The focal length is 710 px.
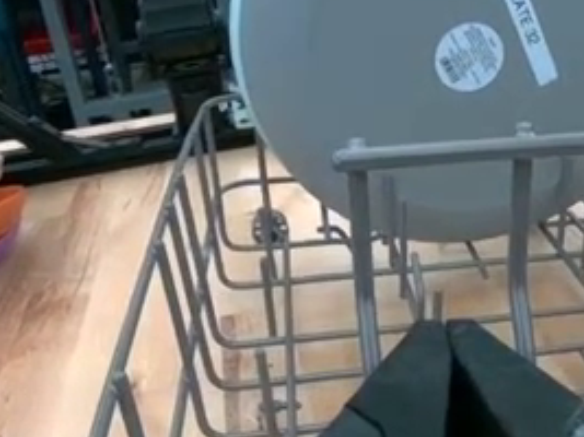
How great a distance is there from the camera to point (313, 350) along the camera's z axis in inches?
16.37

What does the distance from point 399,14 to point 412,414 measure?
9.99 inches

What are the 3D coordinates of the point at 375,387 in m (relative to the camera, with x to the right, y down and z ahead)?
(0.010, 0.019, 0.079)

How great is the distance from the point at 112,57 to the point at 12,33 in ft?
1.880

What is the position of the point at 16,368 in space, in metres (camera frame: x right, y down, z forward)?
(-0.165, 0.091, 0.450)

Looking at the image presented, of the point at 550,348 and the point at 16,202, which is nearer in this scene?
the point at 550,348

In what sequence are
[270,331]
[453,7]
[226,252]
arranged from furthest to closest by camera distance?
1. [226,252]
2. [270,331]
3. [453,7]

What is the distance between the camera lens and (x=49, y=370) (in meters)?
0.441

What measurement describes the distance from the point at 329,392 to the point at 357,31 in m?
0.190

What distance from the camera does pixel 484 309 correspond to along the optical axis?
420 millimetres

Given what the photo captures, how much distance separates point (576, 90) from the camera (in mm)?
308

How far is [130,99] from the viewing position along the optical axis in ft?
9.113

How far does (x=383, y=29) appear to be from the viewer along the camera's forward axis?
30.0 centimetres

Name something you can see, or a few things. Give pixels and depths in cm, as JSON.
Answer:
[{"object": "grey plate", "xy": [466, 12], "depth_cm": 29.8}]

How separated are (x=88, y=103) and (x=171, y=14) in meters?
2.170

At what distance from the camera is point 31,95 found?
2.586 m

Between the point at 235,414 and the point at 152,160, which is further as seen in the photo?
the point at 152,160

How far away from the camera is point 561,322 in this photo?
396 mm
